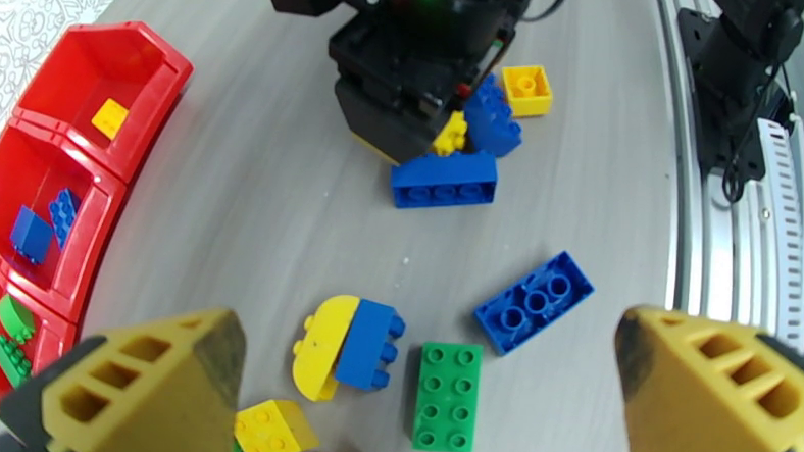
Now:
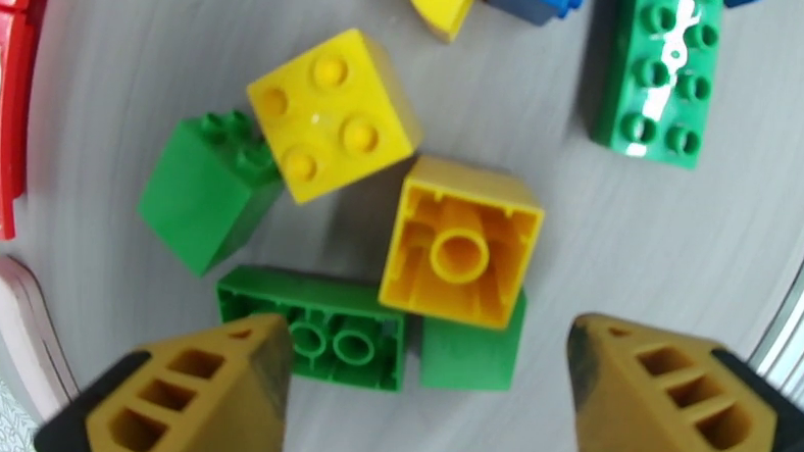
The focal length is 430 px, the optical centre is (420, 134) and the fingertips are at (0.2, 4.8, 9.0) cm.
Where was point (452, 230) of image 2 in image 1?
out of view
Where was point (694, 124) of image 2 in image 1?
[461, 432]
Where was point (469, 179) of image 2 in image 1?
out of view
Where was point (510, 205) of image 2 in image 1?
out of view
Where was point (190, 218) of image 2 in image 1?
out of view
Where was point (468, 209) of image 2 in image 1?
out of view
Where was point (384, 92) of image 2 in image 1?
[286, 425]
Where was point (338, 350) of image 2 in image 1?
out of view
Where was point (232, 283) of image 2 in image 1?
out of view
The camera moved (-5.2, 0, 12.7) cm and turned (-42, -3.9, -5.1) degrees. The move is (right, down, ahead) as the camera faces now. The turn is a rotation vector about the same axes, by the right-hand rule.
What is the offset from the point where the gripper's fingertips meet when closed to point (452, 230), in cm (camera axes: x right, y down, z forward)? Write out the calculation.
Same point in image 1: out of view, so can't triangulate
Depth by eye ≈ 9.5 cm
Right of the camera = (x - centre x) · depth / focal length = (452 - 420) · 9.5 / 430 = 0.7 cm
Down from the camera = (y - centre y) · depth / focal length = (230 - 134) · 9.5 / 430 = 2.1 cm
Offset = (right, down, depth) - fingertips = (0.7, 2.1, 9.5) - (0.2, 4.8, 9.0) = (0.5, -2.7, 0.5) cm
Would closing now pinch that exact spot? no
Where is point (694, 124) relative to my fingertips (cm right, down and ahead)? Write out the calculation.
Same point in image 1: (461, 432)
Lens distortion: too large to triangulate
Depth by eye ≈ 10.8 cm
Right of the camera ≈ 8.2 cm
Down from the camera ≈ -0.3 cm
Offset = (right, down, depth) - fingertips = (8.2, -0.3, 10.8) - (0.2, 4.8, 9.0) = (8.0, -5.1, 1.8) cm
Would closing now pinch that exact spot? no
